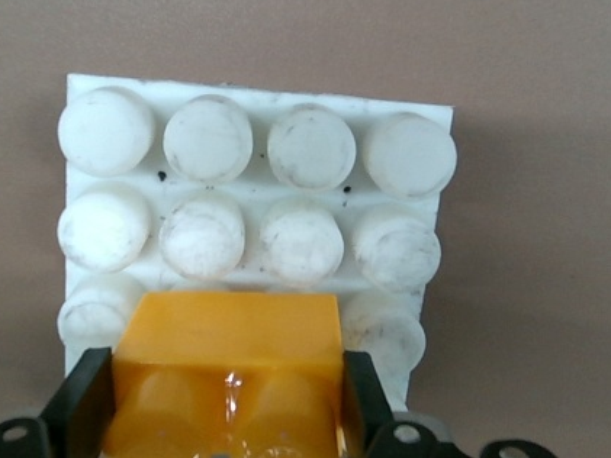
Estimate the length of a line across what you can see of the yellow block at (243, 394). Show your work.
Physical span ≈ 5.7 cm
Edge pixels: (115, 391), (340, 398)
Span in pixels = √((340 - 115)² + (398 - 391)²) = 225 px
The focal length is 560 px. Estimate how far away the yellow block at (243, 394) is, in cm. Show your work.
Distance = focal length × physical span / span in pixels = 560 × 5.7 / 225 = 14.2 cm
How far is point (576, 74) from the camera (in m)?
0.191
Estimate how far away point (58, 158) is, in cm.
19.4
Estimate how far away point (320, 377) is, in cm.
14.1
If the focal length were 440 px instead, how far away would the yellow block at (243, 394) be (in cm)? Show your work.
Distance = focal length × physical span / span in pixels = 440 × 5.7 / 225 = 11.1 cm
